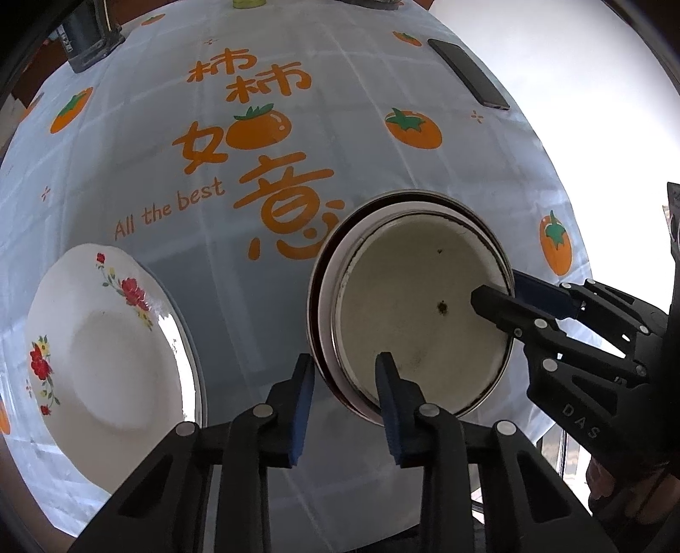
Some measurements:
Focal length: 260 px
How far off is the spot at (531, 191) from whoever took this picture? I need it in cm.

Approximately 24.5 cm

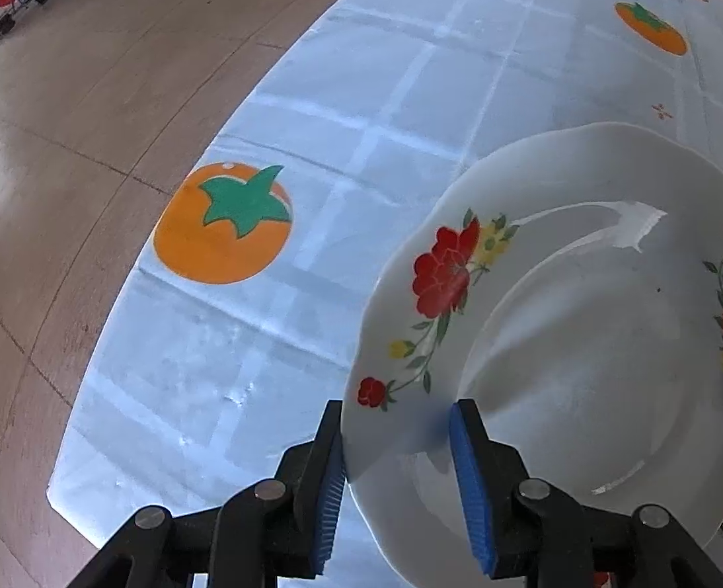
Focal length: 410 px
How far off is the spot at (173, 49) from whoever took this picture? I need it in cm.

Approximately 149.5 cm

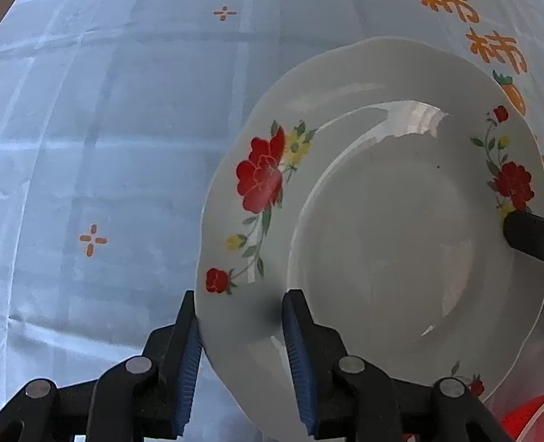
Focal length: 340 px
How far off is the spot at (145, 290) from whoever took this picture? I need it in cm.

Approximately 19.3 cm

